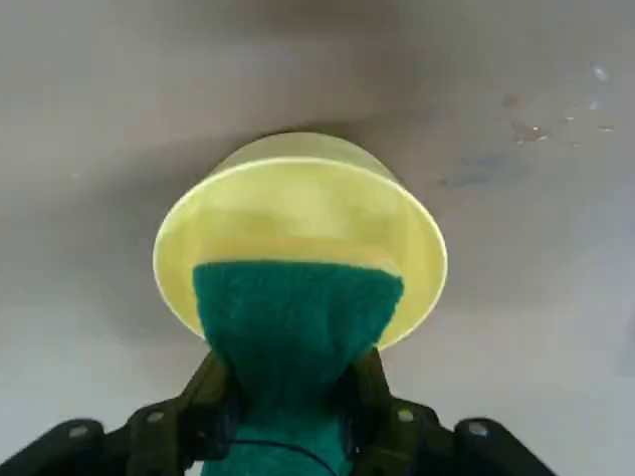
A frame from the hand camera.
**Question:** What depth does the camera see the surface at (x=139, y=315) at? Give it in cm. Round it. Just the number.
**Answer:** 24

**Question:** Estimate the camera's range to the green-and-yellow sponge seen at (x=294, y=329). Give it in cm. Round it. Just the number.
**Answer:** 12

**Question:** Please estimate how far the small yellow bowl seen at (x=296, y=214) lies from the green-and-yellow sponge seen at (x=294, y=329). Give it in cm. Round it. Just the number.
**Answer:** 8

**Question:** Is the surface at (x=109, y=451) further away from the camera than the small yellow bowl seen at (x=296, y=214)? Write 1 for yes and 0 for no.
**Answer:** 0

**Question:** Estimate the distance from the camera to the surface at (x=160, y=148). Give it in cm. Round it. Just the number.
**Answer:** 17

